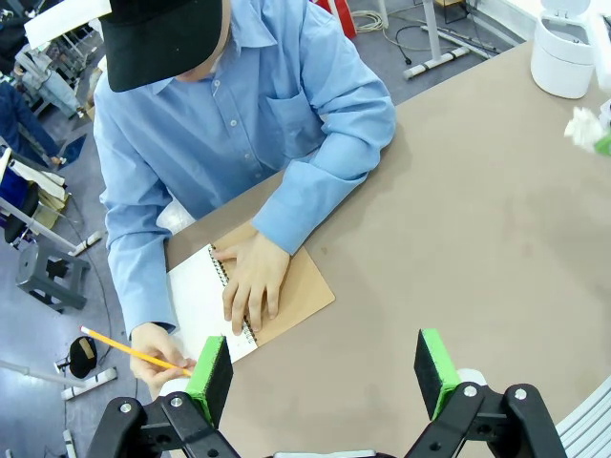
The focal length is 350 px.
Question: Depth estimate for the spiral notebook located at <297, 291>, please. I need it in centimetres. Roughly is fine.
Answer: Around 51 cm

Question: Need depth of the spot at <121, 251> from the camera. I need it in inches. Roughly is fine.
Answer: Around 22 in

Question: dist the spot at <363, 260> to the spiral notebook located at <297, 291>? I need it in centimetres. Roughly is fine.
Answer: Around 11 cm

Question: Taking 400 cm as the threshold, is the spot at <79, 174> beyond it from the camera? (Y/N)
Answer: N

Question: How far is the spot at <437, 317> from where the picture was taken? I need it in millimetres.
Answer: Around 436 mm

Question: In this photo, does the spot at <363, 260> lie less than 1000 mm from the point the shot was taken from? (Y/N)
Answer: Y

